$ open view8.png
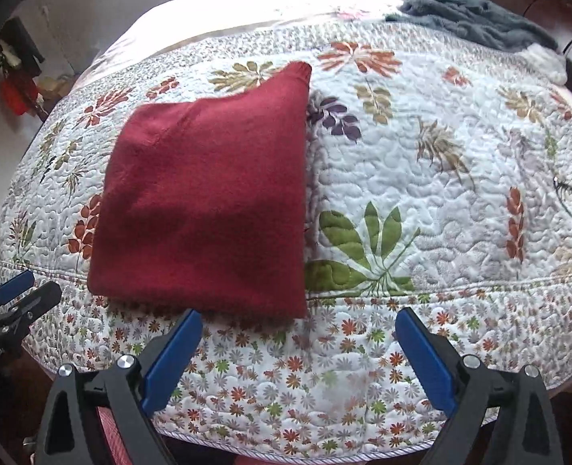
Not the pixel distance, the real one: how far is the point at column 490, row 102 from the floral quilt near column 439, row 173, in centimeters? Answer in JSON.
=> {"result_cm": 20.8}
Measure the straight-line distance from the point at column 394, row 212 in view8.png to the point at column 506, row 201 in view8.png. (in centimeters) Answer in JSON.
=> {"result_cm": 12.8}
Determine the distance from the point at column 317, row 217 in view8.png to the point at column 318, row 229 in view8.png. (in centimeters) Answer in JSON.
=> {"result_cm": 1.1}
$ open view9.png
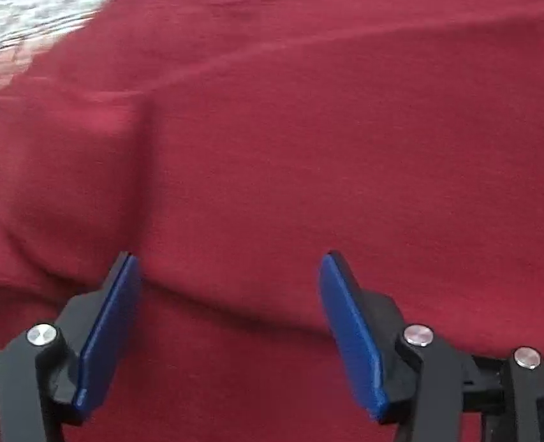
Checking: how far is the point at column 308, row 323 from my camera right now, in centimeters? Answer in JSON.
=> {"result_cm": 17.0}
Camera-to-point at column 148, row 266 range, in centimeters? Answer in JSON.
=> {"result_cm": 20.4}
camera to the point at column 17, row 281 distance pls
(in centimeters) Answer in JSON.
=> {"result_cm": 22.3}
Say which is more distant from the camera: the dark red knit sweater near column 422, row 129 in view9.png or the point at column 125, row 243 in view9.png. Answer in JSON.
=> {"result": "point at column 125, row 243 in view9.png"}
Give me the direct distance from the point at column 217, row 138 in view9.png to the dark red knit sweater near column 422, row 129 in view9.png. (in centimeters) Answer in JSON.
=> {"result_cm": 10.0}
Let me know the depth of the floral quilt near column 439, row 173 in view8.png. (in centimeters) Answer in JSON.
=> {"result_cm": 19.5}
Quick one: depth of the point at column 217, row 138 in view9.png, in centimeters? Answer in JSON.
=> {"result_cm": 19.5}
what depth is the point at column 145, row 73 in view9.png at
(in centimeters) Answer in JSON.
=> {"result_cm": 22.0}
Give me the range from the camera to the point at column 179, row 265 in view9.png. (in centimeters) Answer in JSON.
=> {"result_cm": 19.7}
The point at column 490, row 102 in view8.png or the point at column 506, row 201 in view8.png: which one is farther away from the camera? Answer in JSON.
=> {"result": "point at column 490, row 102 in view8.png"}
